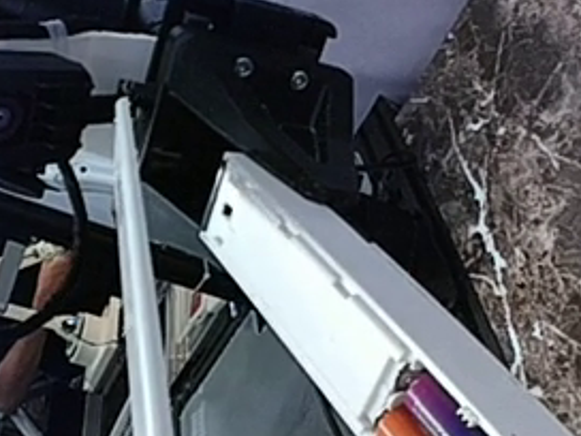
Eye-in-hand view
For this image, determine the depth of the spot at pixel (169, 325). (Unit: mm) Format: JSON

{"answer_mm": 1219}

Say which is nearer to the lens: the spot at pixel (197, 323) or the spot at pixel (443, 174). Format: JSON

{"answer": "spot at pixel (443, 174)"}

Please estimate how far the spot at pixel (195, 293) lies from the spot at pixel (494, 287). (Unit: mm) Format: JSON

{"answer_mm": 607}

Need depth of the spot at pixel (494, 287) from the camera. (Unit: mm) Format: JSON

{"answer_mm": 522}

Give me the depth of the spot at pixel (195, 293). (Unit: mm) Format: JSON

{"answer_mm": 1054}

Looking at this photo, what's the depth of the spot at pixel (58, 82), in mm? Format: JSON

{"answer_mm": 226}

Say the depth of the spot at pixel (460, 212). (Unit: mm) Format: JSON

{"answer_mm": 595}

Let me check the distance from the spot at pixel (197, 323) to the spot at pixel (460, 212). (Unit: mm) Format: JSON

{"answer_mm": 577}

